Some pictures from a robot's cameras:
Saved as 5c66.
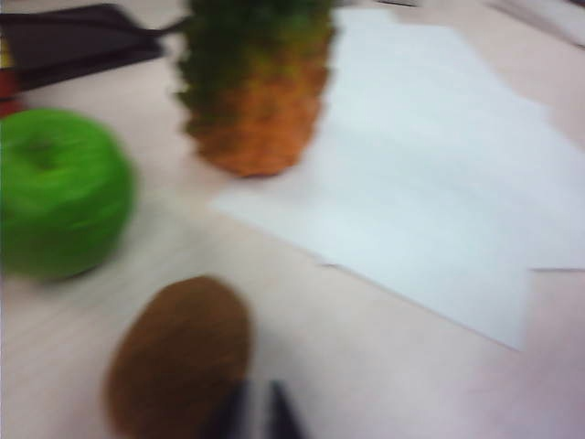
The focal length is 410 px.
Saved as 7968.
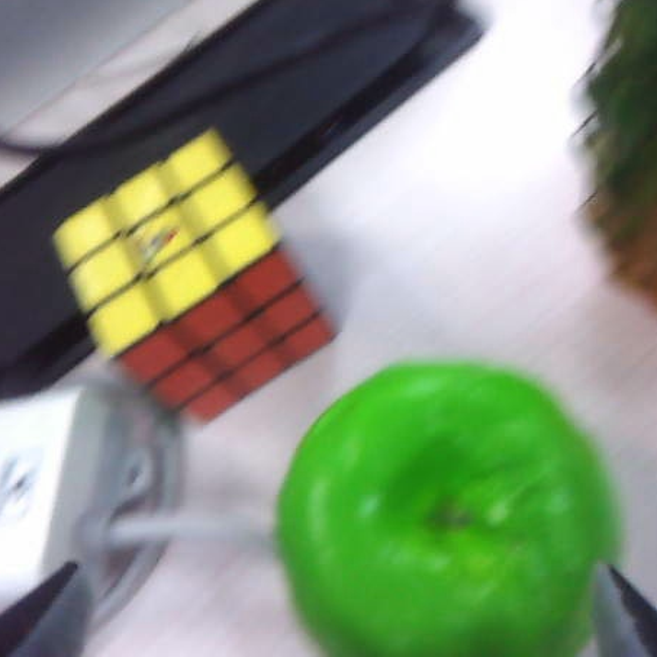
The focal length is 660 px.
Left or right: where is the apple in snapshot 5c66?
left

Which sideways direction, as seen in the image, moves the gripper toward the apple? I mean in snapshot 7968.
right

